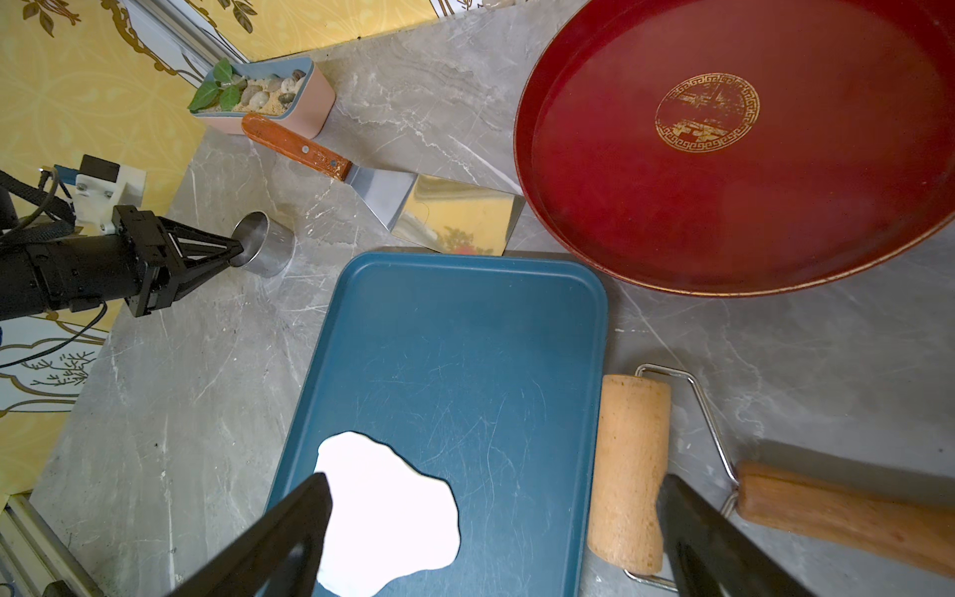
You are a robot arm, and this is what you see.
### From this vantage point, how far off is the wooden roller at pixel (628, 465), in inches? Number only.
7

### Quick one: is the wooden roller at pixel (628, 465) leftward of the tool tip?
No

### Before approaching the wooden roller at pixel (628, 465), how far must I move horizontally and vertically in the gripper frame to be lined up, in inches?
3 to the right, 3 down

